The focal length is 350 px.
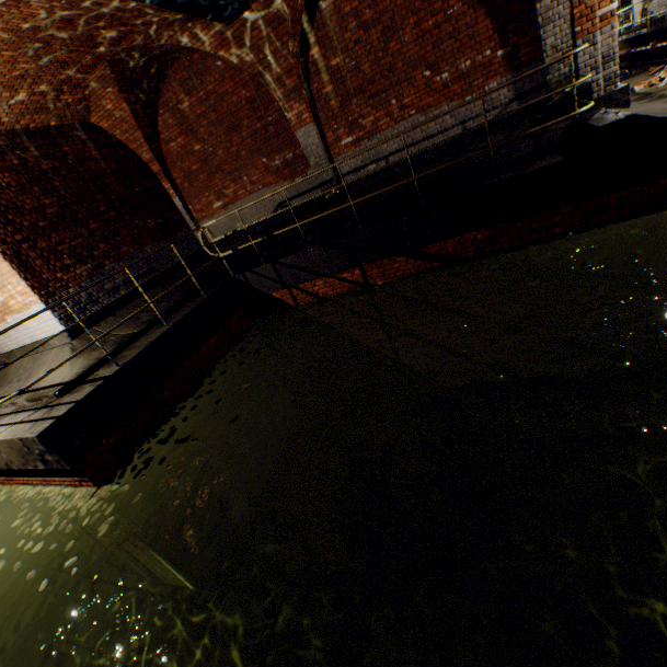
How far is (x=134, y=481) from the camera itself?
5667mm

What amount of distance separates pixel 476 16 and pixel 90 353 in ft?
31.7

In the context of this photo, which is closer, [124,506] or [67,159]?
[124,506]

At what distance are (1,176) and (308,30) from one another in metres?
6.79

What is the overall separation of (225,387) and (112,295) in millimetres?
3518

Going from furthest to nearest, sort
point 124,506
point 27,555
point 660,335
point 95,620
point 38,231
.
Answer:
point 27,555 → point 95,620 → point 38,231 → point 660,335 → point 124,506

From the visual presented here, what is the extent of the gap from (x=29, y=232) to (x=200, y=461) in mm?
5714

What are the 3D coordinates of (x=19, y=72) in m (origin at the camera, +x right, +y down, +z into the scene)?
(-5.38, -4.46, 5.95)

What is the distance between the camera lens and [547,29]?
6162mm

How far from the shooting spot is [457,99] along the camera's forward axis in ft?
23.7

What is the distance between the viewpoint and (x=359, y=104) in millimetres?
7776

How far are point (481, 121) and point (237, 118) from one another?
5729mm

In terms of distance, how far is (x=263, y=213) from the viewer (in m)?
9.90

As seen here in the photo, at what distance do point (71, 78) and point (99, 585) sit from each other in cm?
1088

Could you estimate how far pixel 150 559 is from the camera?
6.50m

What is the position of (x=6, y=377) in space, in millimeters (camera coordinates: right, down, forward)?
(-7538, 1010, 8001)

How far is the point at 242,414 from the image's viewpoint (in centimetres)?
806

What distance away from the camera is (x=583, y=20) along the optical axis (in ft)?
19.8

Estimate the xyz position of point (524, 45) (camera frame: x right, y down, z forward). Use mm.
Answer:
(3520, -5324, 6504)

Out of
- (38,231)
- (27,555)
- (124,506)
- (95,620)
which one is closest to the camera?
(124,506)

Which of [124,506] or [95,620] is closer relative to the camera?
[124,506]

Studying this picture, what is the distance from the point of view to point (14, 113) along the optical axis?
671 cm

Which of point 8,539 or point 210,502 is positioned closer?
point 210,502
